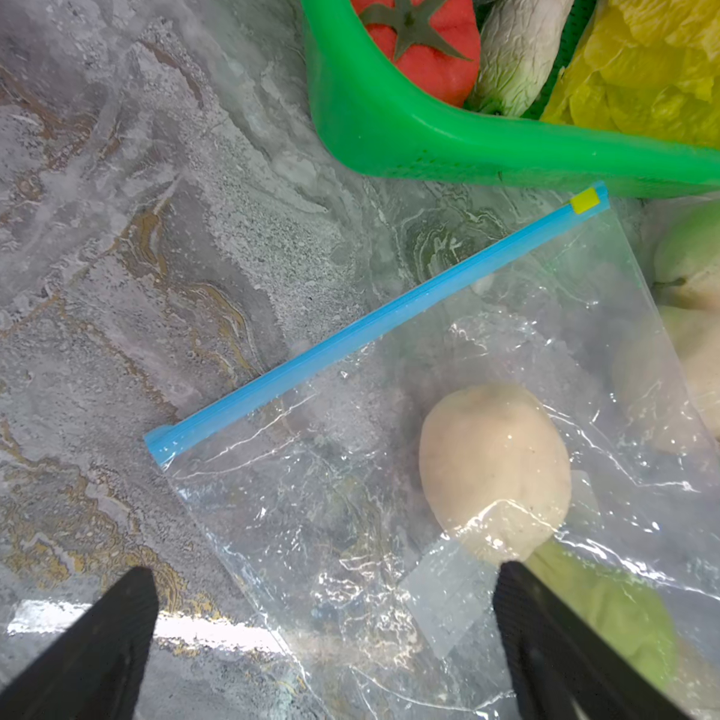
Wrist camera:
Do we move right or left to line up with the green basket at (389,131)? right
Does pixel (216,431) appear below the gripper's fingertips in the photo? no
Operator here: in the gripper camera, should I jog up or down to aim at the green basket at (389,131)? up
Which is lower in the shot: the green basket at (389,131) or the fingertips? the fingertips
